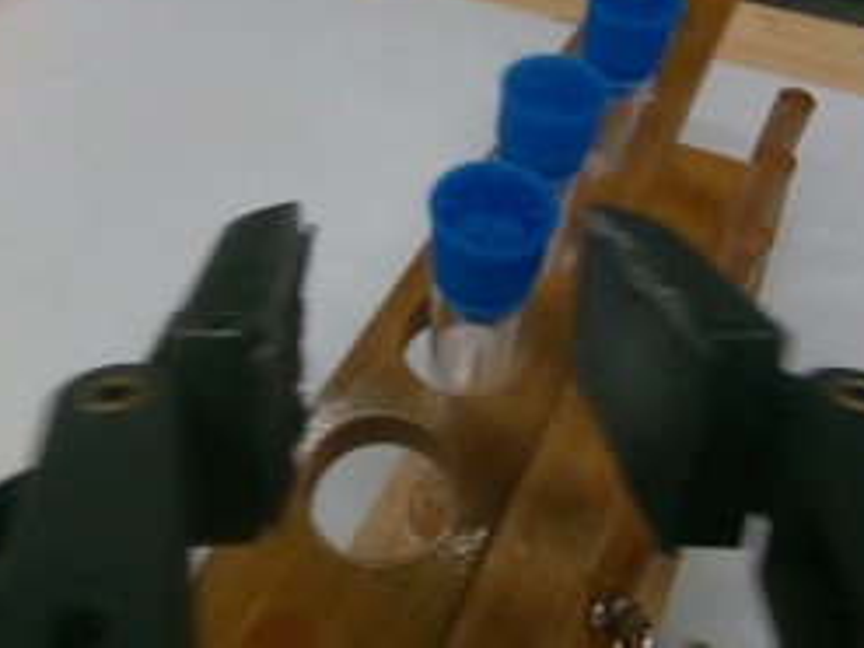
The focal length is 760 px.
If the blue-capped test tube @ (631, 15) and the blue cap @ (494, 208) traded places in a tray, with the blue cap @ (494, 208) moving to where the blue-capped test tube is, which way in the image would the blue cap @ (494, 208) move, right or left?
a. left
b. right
b.
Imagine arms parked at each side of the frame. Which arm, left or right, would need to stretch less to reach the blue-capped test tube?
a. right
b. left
a.
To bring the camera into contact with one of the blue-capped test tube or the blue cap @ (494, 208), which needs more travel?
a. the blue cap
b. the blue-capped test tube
b.
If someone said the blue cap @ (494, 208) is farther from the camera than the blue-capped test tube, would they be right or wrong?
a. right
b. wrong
b.
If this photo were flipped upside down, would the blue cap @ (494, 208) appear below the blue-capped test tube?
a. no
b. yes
a.
